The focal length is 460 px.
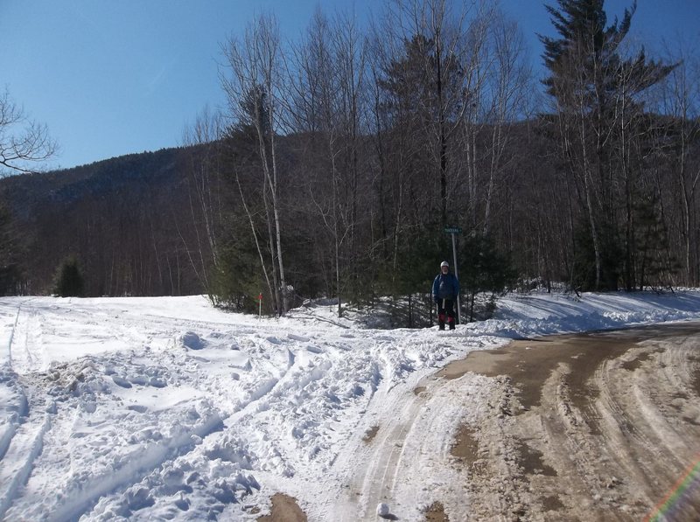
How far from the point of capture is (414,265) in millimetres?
14328

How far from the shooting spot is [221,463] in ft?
13.8

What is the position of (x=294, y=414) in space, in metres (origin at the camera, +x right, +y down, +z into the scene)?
(-0.66, 1.82, 5.52)

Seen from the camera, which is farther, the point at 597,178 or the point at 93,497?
the point at 597,178

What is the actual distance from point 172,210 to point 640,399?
241 feet

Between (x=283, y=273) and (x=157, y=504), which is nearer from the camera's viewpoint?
(x=157, y=504)

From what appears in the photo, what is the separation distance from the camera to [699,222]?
32.6 m

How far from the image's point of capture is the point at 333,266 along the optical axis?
18.5 metres

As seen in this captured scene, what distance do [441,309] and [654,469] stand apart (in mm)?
7642

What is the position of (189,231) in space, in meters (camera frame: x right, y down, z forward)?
(-18.13, -3.36, 52.47)

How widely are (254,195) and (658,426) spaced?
1978 cm

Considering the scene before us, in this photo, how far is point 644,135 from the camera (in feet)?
86.0

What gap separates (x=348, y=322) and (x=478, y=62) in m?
10.1

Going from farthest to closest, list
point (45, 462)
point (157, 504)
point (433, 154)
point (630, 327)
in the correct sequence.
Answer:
point (433, 154) > point (630, 327) > point (45, 462) > point (157, 504)

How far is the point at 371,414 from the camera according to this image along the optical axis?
5.61 m

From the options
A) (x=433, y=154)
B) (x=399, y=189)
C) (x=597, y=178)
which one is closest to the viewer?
(x=433, y=154)

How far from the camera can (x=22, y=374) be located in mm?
7258

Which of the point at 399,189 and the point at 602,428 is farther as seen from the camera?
the point at 399,189

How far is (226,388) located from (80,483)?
3.04 m

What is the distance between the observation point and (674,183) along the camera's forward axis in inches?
1209

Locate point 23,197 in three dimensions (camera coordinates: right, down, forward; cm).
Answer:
(-4433, -866, 6303)

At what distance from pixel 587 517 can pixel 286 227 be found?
1737 cm

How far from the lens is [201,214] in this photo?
3359cm
